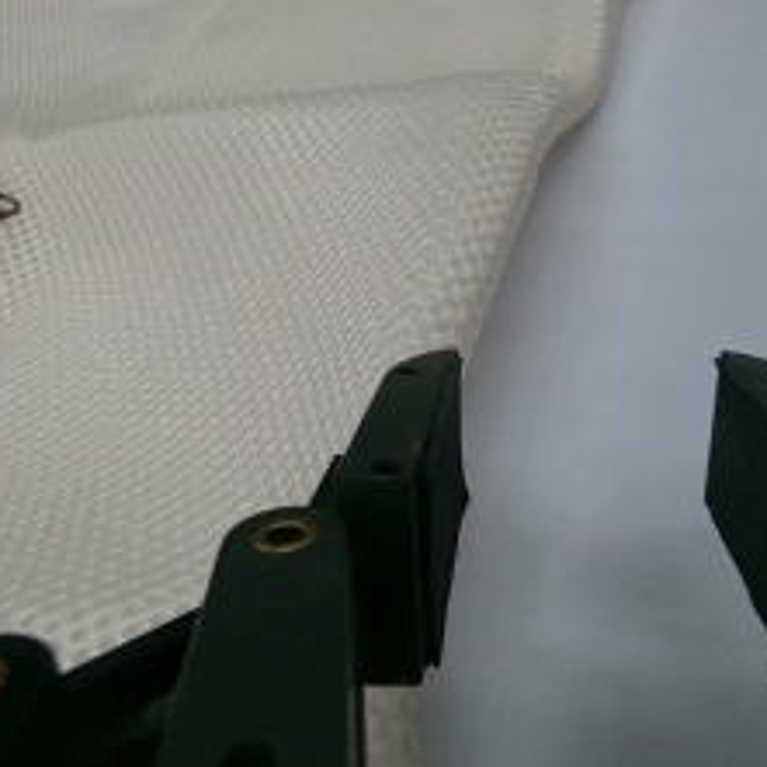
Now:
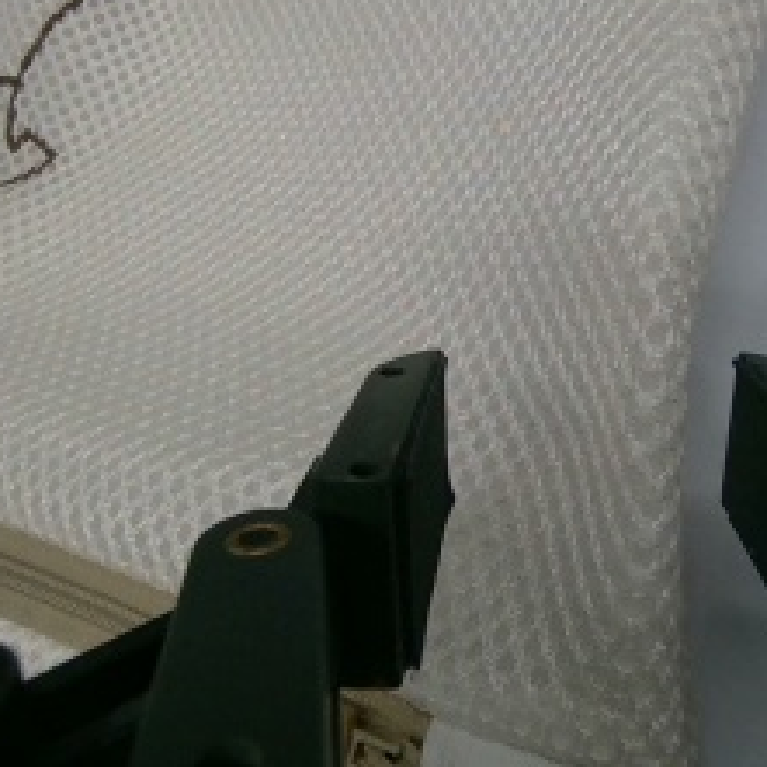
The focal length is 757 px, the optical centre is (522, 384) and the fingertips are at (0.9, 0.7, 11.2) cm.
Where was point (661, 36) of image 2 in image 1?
[413, 245]
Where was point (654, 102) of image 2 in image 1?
[403, 290]
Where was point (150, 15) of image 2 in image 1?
[28, 242]
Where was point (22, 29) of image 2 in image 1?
out of view
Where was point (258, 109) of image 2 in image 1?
[109, 313]
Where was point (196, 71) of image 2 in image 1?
[60, 284]
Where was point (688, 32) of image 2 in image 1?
[431, 242]
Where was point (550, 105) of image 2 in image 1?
[334, 298]
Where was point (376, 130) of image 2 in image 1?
[204, 325]
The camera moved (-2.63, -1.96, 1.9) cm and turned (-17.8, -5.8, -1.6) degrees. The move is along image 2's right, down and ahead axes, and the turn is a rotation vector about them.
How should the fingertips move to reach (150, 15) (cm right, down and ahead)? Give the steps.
Match in image 1: (28, 242)
Lens distortion: small
With the camera's turn undone = (28, 242) rotated by (17.8, 5.8, 1.6) degrees = (90, -22)
Shift in x = 90 - 150 = -60 px
Pixels from centre = 90 - 522 = -432 px
Depth = (focal length · move right - pixels from centre · move ahead) / shift = (757 · (-2.63) - (-432) · 1.9) / (-60) = (-1990.91 - (-820.8)) / (-60) = -1170.11 / (-60) = 19.5 cm
Right of the camera ≈ -9.7 cm
Down from the camera ≈ -9.6 cm
Offset = (right, down, depth) - fingertips = (-9.7, -9.6, 19.5) - (0.9, 0.7, 11.2) = (-10.6, -10.3, 8.3) cm
Between the fingers? no
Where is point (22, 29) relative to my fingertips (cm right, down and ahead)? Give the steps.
Match in image 1: out of view, so can't triangulate
Estimated depth ≈ 19.4 cm
Right of the camera ≈ -13.0 cm
Down from the camera ≈ -9.2 cm
Offset = (right, down, depth) - fingertips = (-13.0, -9.2, 19.4) - (0.9, 0.7, 11.2) = (-13.9, -9.9, 8.2) cm
Between the fingers? no
